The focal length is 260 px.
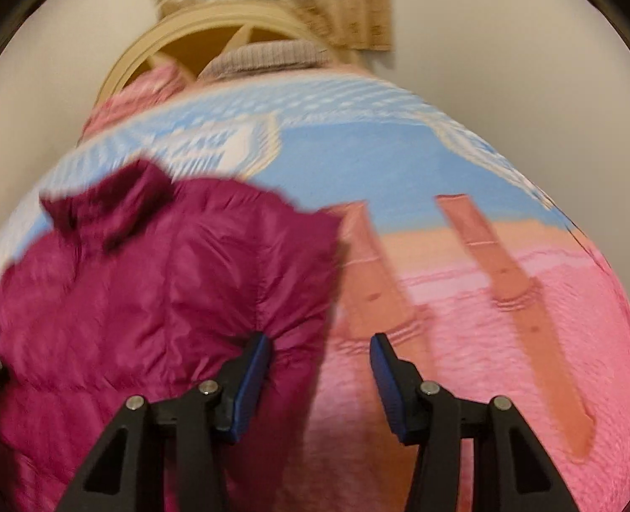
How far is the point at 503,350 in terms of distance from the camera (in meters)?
0.121

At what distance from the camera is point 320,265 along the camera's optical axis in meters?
0.128

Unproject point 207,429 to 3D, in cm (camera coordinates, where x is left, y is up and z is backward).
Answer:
(2.8, -4.4, -5.1)

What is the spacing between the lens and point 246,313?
11.4 cm

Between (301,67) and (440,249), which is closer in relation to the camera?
(440,249)

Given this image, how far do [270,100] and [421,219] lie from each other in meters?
0.494

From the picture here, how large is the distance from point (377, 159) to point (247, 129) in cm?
23.1

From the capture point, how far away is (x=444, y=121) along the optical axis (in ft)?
1.371

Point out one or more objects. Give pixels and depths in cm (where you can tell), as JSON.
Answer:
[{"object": "plain wall", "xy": [554, 71]}, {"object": "jacket", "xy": [155, 281]}, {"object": "pink bedspread", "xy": [512, 344], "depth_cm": 12.3}]

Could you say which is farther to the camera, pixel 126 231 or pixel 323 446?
pixel 126 231

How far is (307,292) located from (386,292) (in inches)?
2.46

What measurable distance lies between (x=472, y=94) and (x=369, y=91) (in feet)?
3.420

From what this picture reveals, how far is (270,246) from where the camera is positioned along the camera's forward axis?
13.4cm

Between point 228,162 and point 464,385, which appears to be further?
point 228,162

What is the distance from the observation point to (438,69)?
117.1 centimetres

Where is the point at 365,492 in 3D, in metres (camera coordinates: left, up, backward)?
(-0.023, -0.103, -0.075)

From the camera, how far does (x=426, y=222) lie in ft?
0.668

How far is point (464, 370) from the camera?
117 mm
